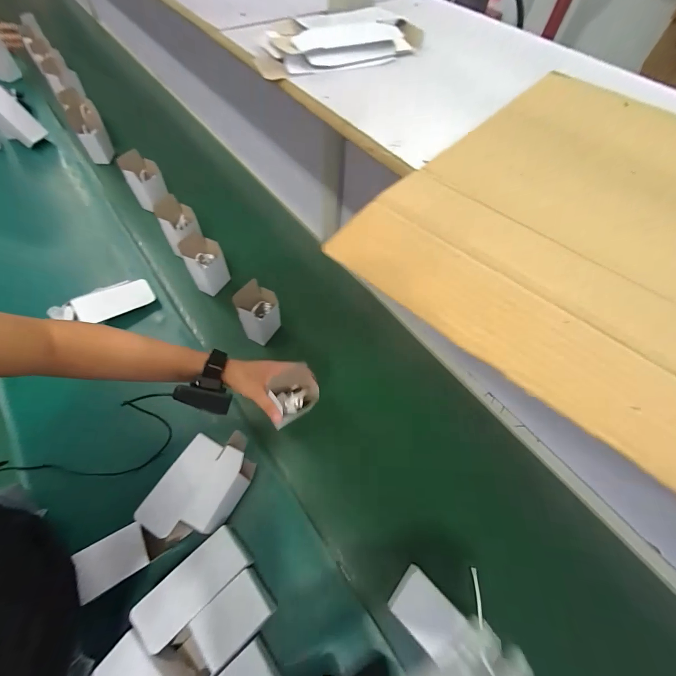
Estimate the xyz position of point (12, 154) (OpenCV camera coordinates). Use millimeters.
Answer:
(-1059, -598, 1023)

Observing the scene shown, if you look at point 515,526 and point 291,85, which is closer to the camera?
point 291,85

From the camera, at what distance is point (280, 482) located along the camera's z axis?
1.783 feet

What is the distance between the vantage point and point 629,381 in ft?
0.576

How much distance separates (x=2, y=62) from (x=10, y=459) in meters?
1.660

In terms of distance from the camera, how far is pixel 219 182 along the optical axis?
1820 mm

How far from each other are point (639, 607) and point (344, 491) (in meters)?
0.509

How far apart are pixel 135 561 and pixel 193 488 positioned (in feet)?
0.365

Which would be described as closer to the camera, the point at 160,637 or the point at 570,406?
the point at 570,406

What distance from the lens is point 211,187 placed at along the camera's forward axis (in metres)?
1.850

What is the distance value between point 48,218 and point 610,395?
55.23 inches

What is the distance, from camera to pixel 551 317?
0.195 meters

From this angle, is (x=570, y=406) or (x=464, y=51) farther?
(x=464, y=51)

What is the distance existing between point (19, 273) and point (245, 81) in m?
0.884

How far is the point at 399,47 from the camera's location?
1.299 feet

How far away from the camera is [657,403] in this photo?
17.0cm

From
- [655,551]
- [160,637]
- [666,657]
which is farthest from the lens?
[655,551]

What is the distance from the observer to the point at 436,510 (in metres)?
0.519

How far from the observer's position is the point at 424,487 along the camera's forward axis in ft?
1.767

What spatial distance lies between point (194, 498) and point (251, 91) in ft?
3.842

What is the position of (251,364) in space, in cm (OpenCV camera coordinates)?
(-12.6, 3.8, 45.6)

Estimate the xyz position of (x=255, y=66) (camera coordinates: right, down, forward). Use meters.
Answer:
(-0.098, -0.324, 0.374)

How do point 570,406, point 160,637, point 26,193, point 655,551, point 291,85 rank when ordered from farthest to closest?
point 26,193 > point 655,551 > point 160,637 > point 291,85 > point 570,406
